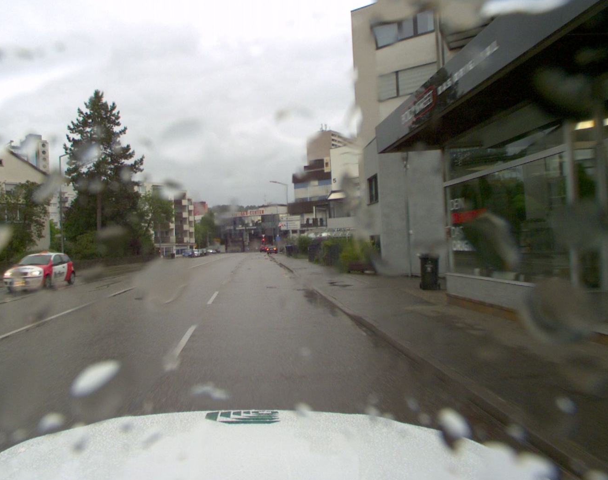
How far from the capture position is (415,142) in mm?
9441

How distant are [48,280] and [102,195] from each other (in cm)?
2565

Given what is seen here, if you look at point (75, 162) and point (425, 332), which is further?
point (75, 162)

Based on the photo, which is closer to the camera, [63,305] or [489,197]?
[489,197]

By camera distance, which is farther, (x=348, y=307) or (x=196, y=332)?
(x=348, y=307)

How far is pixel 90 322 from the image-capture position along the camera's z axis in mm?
8429

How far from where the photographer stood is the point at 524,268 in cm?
806

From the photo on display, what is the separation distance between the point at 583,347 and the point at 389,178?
15.6 m

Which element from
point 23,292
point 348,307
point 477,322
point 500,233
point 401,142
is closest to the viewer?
point 477,322

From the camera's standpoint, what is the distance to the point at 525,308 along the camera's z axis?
7170 mm

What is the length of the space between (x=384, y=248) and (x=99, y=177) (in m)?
28.1

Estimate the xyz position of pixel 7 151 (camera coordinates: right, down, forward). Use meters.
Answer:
(-28.45, -8.41, 39.14)

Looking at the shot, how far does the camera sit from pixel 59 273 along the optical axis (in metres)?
17.5

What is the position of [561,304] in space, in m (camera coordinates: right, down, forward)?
(3.25, 0.82, 6.40)

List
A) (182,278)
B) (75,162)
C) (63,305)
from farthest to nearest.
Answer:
(75,162)
(182,278)
(63,305)

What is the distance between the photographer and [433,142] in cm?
962

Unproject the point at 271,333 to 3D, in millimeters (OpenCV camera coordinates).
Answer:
(-590, 1531, 7425)

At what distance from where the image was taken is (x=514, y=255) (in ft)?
26.6

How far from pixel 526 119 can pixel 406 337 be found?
412 centimetres

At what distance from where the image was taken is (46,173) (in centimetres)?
4185

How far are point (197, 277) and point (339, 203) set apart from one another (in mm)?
36096

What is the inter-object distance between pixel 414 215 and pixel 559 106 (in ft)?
43.6

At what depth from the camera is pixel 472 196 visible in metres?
8.87
